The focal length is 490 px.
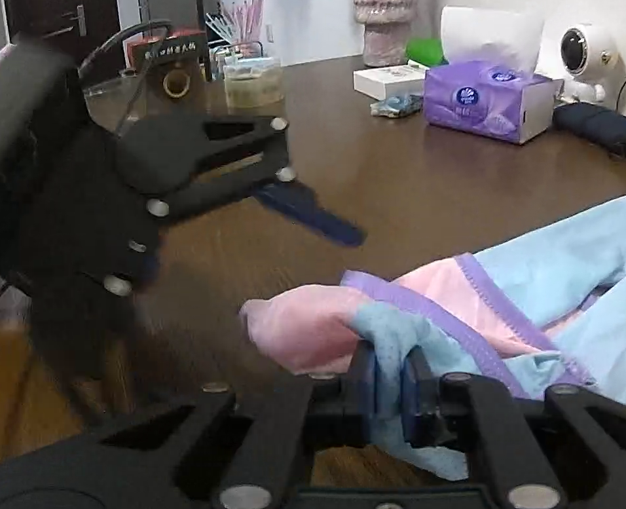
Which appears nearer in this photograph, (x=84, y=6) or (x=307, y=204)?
(x=307, y=204)

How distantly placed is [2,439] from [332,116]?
562 millimetres

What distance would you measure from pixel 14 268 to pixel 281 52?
6.526 ft

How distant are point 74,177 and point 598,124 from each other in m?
0.528

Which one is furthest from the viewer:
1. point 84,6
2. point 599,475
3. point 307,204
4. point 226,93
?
point 84,6

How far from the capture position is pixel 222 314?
0.308 metres

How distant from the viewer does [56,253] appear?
0.637ft

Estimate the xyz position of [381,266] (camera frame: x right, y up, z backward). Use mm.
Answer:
(47, -8, -332)

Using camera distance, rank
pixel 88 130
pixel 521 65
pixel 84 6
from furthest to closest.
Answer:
1. pixel 84 6
2. pixel 521 65
3. pixel 88 130

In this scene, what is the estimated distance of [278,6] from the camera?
1.882m

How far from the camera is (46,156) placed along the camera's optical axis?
18.0 cm

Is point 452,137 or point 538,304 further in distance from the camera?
point 452,137

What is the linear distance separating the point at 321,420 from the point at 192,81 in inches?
24.04

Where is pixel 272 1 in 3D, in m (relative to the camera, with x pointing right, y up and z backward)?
(-0.214, 1.098, -1.940)

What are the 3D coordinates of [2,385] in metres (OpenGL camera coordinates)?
(-0.206, -0.084, -0.265)

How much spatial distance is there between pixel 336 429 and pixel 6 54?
0.172 meters

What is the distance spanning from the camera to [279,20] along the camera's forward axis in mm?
1911

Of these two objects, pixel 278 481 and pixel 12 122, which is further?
pixel 12 122

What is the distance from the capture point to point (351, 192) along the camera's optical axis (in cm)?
44.1

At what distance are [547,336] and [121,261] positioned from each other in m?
0.216

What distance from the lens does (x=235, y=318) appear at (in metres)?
0.302

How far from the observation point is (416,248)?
34.8 centimetres

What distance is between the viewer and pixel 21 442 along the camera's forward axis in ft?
0.736
